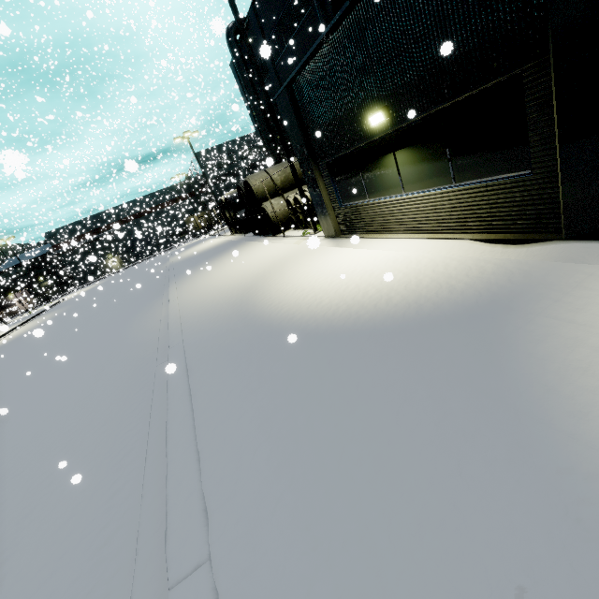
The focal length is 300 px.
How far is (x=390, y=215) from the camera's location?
826 centimetres

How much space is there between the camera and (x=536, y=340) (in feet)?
9.52

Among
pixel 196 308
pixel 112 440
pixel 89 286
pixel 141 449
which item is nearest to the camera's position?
pixel 141 449

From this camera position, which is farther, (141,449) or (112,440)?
(112,440)

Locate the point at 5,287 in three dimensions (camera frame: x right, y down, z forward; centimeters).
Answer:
(-5316, -211, 5409)

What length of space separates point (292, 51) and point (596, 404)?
26.6m

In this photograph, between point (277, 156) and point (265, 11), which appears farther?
point (277, 156)

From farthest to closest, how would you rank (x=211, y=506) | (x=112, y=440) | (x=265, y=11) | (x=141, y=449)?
(x=265, y=11) > (x=112, y=440) > (x=141, y=449) > (x=211, y=506)

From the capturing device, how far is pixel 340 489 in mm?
2309

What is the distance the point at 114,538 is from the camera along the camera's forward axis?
3.01 m

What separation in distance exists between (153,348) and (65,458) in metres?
3.46

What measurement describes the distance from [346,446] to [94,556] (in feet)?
8.90

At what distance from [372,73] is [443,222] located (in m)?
3.61

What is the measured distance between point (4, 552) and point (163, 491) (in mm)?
2064

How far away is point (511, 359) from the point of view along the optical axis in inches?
110

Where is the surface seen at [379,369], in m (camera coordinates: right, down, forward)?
(0.90, 0.79, 3.38)

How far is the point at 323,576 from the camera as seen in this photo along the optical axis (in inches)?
73.0

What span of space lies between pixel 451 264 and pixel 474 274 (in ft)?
2.10

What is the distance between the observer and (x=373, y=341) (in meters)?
3.91

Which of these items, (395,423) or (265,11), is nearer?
(395,423)

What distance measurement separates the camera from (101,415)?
5629mm

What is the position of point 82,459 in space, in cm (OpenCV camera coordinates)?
(-326, 240, 451)

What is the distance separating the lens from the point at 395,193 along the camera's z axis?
788cm
